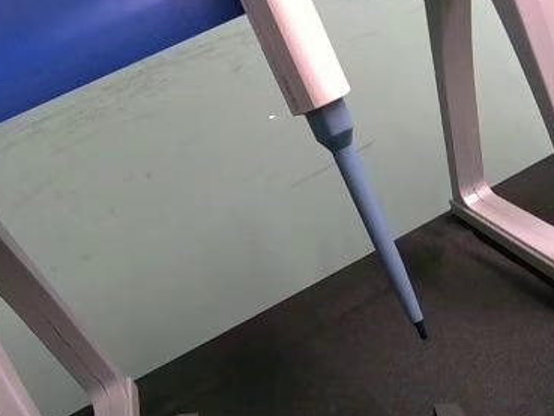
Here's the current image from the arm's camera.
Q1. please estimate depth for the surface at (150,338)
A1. It's about 74.2 centimetres away.

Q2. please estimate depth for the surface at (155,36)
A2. It's about 24.3 centimetres away.

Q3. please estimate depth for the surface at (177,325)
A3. It's about 74.7 centimetres away.

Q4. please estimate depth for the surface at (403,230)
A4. It's about 80.1 centimetres away.

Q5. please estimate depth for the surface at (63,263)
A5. It's about 67.5 centimetres away.

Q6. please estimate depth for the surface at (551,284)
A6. It's about 33.5 centimetres away.

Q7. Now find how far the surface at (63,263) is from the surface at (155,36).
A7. Just about 49.0 centimetres.

